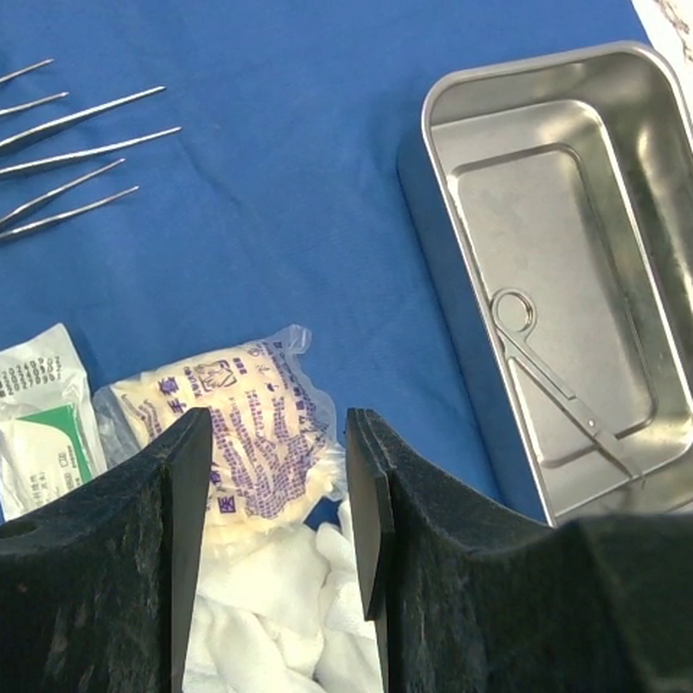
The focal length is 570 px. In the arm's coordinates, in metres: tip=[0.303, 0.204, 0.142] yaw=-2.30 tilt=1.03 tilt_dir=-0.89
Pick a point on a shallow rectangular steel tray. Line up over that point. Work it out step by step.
Shallow rectangular steel tray: at (553, 176)
Where the gripper would land: (230, 419)
Gap right in the image ≈ 0.191 m
Gap up in the image ≈ 0.139 m
Image right, in the arm's axes = (cos(yaw), sin(yaw)) = (cos(-2.30), sin(-2.30)) = (-0.666, -0.746)
Image up, in the arm's axes = (-sin(yaw), cos(yaw)) = (0.746, -0.666)
Move = gap right × image right + gap up × image up = 0.191 × (-0.666, -0.746) + 0.139 × (0.746, -0.666) = (-0.024, -0.235) m
Goal = tip + move = (0.303, 0.204) + (-0.024, -0.235) = (0.279, -0.031) m
Length of the move = √((-0.024)² + (-0.235)²) = 0.236 m
Lined up before the move (within 0.02 m)? 0.236 ≥ 0.02, so no
